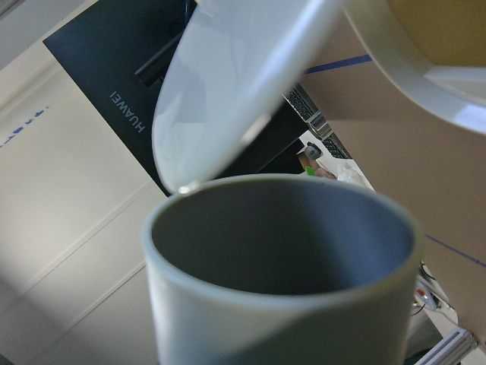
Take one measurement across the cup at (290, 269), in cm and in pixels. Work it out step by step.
Physical size ≈ 8.0 cm
Opposite edges: (147, 269), (417, 269)
Size in the image = 417 − 147 = 270 px
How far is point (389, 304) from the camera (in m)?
0.087
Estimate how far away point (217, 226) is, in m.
0.148
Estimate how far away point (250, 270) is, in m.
0.154
